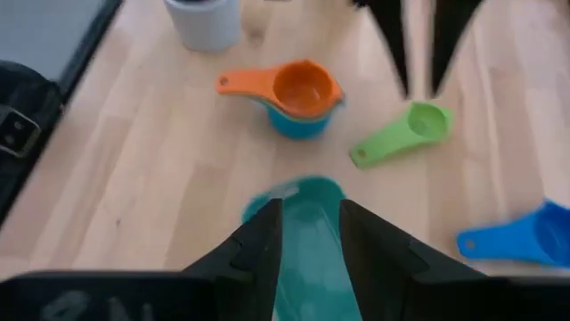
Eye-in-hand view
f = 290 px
The green cup seen at column 404, row 134 has a depth from the camera of 34.6 cm.
The estimated depth of point column 404, row 123 from the camera is 34.9 cm.
As for point column 45, row 40 and point column 390, row 172, the farther away is point column 45, row 40.
The Euclidean distance from point column 390, row 172 to the green cup seen at column 404, row 134 measures 4.9 cm.
